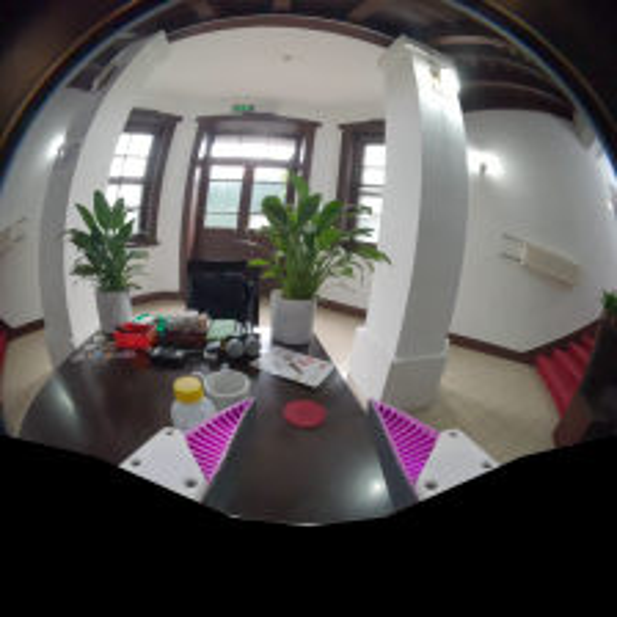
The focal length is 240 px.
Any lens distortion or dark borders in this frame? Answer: Yes, it has strong fisheye distortion with black areas around the edges.
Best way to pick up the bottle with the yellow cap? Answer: Grip its body gently, keep upright
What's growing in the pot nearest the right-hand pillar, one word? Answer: Plant
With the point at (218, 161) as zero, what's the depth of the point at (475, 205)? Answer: -0.827 metres.
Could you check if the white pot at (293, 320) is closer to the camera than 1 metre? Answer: Yes.
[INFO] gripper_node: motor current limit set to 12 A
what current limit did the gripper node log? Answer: 12 A
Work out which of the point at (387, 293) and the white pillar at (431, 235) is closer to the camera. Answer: The white pillar at (431, 235).
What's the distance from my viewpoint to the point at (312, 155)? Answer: 3.111 metres.
